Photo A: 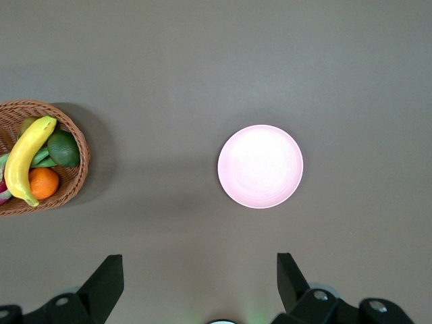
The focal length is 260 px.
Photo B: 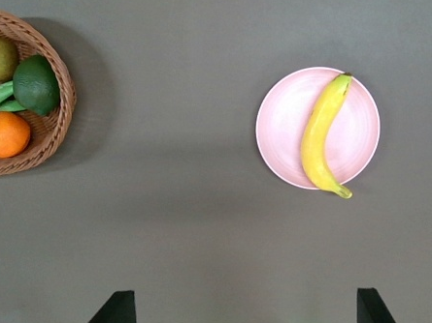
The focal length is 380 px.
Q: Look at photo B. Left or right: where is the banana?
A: Right
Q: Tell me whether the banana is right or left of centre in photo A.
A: Left
